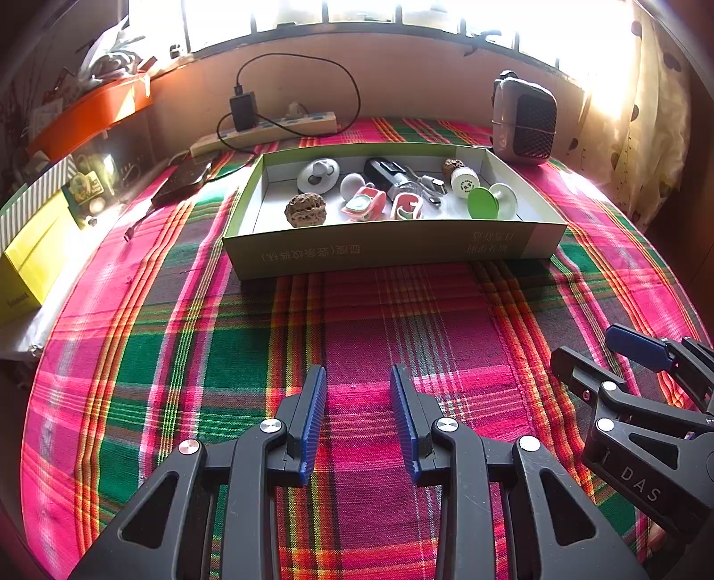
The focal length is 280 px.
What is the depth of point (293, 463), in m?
0.066
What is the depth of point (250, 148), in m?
0.365
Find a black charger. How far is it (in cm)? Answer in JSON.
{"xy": [243, 111], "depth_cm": 34.5}
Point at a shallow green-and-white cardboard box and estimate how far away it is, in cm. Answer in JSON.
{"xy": [384, 250], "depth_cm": 16.2}
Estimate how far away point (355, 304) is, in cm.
15.7
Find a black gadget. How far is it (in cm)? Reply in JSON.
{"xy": [386, 172], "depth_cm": 22.1}
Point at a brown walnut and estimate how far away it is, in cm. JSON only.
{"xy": [306, 210], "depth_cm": 18.0}
